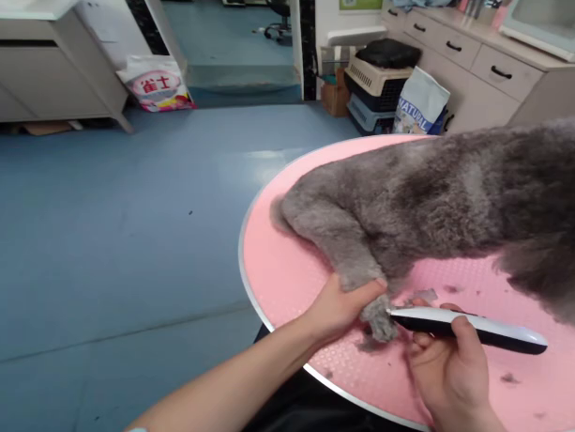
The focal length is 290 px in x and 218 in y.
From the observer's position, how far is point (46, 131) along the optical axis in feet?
7.17

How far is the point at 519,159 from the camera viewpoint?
0.621 ft

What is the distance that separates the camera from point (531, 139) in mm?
186

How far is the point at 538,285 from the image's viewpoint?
0.619 ft

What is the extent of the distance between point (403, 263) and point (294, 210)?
0.574 ft

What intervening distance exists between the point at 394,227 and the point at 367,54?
5.902 ft

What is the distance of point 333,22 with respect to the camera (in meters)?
1.79

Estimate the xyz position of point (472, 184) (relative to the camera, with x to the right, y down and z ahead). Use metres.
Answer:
(0.160, -0.037, 0.226)

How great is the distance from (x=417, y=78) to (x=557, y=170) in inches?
63.14

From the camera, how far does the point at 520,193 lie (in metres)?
0.19

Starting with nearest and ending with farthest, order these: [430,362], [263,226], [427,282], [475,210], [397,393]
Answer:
[475,210]
[430,362]
[397,393]
[427,282]
[263,226]

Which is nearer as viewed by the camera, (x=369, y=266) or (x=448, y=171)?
(x=448, y=171)

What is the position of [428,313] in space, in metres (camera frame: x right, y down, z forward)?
(0.145, 0.134, 0.284)

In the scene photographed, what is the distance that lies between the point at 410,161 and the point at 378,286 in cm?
18.8

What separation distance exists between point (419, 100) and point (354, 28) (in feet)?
3.21

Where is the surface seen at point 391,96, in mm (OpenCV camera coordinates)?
(619, -957, 1642)

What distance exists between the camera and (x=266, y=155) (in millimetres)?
2081

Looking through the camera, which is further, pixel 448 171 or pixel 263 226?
pixel 263 226

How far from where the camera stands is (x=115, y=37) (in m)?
1.93

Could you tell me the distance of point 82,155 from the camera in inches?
84.11

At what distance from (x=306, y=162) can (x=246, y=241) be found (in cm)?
23.6

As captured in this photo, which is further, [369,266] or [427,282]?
[427,282]

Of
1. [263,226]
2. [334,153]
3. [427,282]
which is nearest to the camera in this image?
[427,282]
